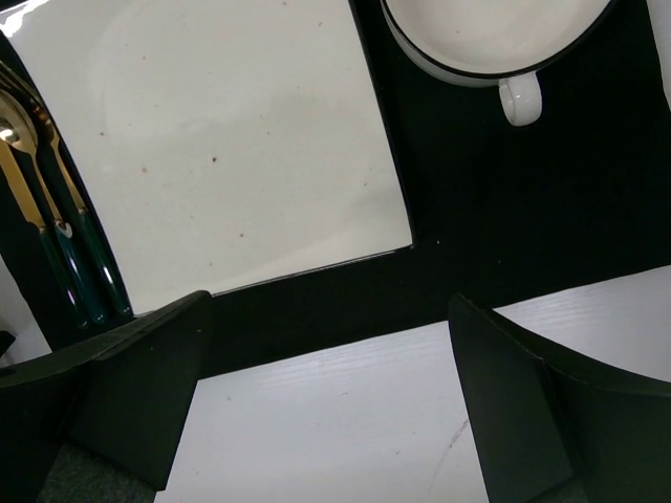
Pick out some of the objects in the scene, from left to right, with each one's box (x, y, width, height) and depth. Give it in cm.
1. black placemat: [0, 0, 671, 375], 24.3 cm
2. gold knife: [0, 141, 88, 187], 30.9 cm
3. gold spoon: [0, 88, 107, 236], 28.5 cm
4. white cup: [381, 0, 232, 127], 21.2 cm

